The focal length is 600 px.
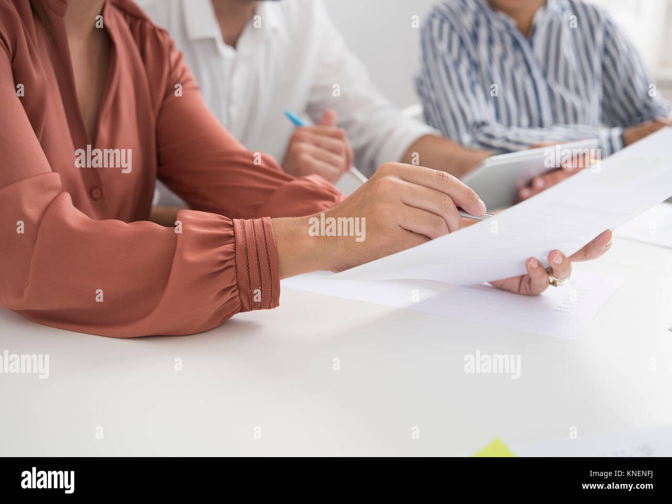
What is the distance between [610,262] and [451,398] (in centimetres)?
47

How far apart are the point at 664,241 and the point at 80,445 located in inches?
34.7

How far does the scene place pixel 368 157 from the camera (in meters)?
1.65

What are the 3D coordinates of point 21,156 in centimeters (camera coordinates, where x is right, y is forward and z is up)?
(-32, 62, 10)

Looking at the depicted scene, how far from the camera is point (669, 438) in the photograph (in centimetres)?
45

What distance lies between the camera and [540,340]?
0.62m

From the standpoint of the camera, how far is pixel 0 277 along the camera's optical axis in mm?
609

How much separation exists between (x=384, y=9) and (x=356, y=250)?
196cm

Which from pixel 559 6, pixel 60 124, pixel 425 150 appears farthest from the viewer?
pixel 559 6

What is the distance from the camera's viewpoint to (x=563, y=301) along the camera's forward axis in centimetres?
72

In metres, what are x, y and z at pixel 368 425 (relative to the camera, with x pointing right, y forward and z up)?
(0.03, 0.47, -0.14)

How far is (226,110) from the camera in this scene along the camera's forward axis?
159cm

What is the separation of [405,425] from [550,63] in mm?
1692

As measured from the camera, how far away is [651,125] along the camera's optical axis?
1.50 metres

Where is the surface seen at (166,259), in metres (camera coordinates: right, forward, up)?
(-0.17, 0.60, -0.01)

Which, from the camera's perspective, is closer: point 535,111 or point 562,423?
point 562,423

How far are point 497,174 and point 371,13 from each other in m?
1.47

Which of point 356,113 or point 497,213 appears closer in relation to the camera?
point 497,213

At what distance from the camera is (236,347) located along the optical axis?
0.60 meters

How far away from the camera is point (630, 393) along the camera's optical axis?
0.52 metres

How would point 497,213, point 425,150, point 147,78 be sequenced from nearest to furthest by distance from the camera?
point 497,213, point 147,78, point 425,150

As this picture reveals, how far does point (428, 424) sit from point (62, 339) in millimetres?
377

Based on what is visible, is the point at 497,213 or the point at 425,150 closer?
the point at 497,213
